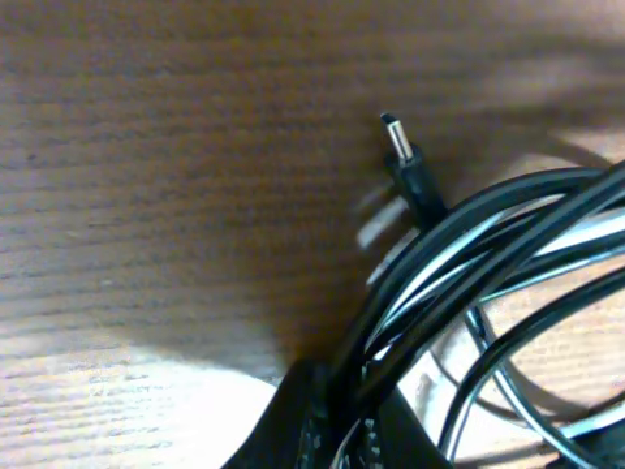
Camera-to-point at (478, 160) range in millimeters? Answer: 78 mm
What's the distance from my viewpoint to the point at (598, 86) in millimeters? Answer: 74 mm
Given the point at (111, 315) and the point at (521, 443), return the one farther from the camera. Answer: The point at (521, 443)
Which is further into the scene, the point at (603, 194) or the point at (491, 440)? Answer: The point at (491, 440)
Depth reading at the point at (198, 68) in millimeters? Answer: 67 mm
